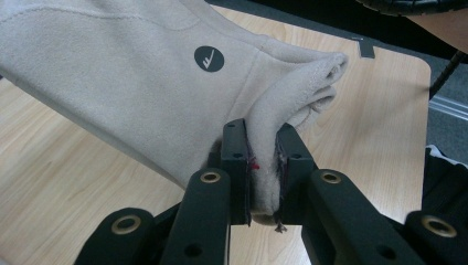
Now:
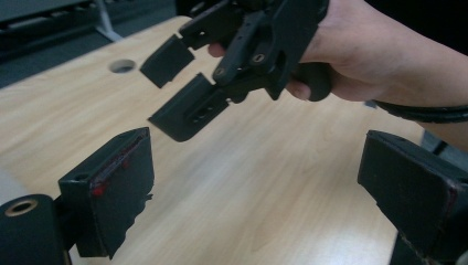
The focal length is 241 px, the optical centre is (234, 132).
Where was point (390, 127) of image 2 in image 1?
[394, 77]
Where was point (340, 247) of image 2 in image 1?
hidden
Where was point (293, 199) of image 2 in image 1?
hidden
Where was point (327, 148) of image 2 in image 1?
[329, 119]
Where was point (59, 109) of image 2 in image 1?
[10, 139]
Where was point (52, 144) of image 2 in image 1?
[12, 185]
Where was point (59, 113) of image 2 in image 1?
[11, 144]
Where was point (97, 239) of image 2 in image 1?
on the gripper
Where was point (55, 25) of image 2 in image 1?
out of view
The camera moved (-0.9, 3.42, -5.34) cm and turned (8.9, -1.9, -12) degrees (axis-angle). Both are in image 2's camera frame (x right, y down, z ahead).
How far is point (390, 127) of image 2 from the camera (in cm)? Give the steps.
Match in image 1: (394, 77)
Lens distortion: small
Corrected for the turn = (394, 77) rotated by (-8.9, 1.9, 12) degrees = (408, 150)
Shift in y = 150 - 127 = 23 px
Pixels from centre = 150 - 132 = 18 px
Depth = (focal length × move down - pixels from centre × move ahead) / shift = (241 × 3.42 - 18 × (-5.34)) / 23 = (824.22 - (-96.12)) / 23 = 920.34 / 23 = 40.0 cm
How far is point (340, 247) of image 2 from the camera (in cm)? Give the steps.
Match in image 1: hidden, so can't triangulate
Depth by eye ≈ 26.9 cm
